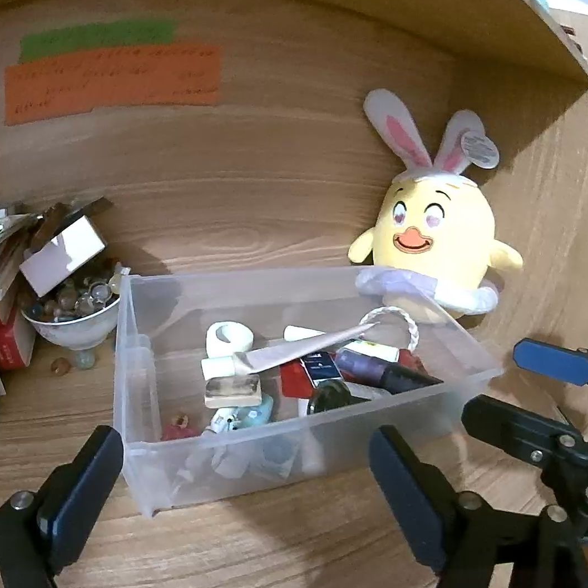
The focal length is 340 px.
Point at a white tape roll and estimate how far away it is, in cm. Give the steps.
Pixel: (226, 337)
Edge pixels: (206, 341), (253, 335)
Size in the image = sqrt((253 - 206)**2 + (341 - 335)**2) = 47 px
Physical size ~ 4.0 cm
Distance = focal length * physical size / size in the image = 340 * 4.0 / 47 = 28.9 cm
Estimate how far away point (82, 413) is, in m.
0.243
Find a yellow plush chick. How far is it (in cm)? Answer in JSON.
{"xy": [433, 227], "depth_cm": 29.8}
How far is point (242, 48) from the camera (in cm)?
24.5
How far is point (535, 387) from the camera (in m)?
0.290
